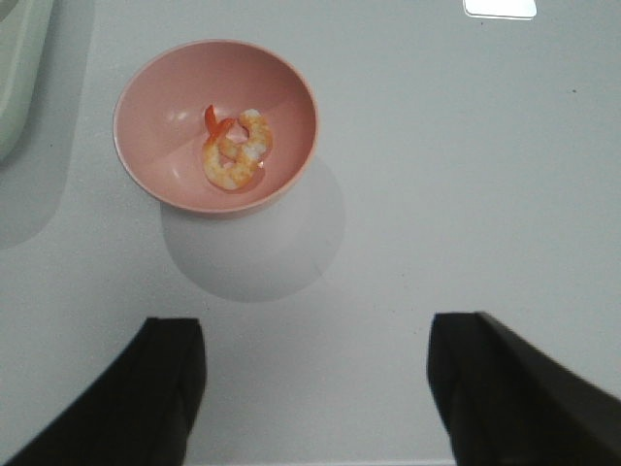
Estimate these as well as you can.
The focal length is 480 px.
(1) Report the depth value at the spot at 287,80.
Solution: 34.6 cm
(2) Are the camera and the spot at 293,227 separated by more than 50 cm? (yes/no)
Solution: no
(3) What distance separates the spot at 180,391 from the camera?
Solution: 9.2 cm
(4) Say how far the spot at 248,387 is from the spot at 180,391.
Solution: 23.6 cm
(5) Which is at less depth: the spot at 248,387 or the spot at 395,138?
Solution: the spot at 248,387
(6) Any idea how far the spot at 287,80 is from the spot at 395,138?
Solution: 10.4 cm
